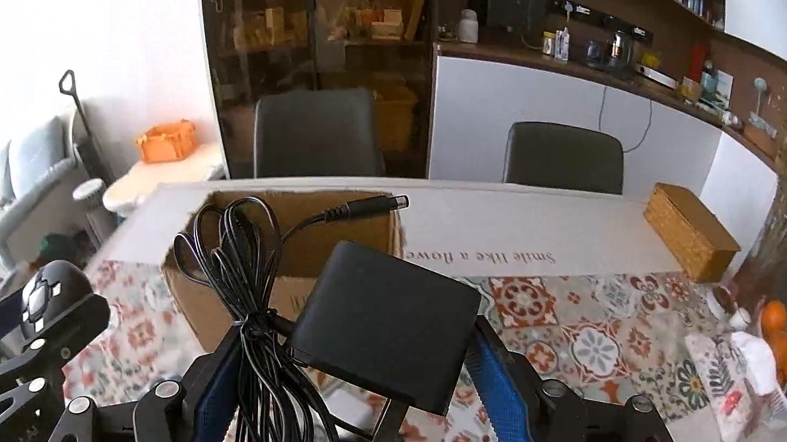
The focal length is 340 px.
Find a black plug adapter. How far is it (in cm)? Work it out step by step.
Position in the image: (383, 324)
Opposite edges: (308, 296), (464, 355)
Size in pixels = √((464 − 308)² + (355 − 296)²) = 167 px
True size ≈ 5.1 cm
Depth = focal length × true size / size in pixels = 340 × 5.1 / 167 = 10.4 cm
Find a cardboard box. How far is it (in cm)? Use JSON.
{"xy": [290, 295], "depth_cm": 29.6}
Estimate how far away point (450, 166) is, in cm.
115.7
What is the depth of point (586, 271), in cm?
47.7
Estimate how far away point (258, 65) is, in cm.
113.0
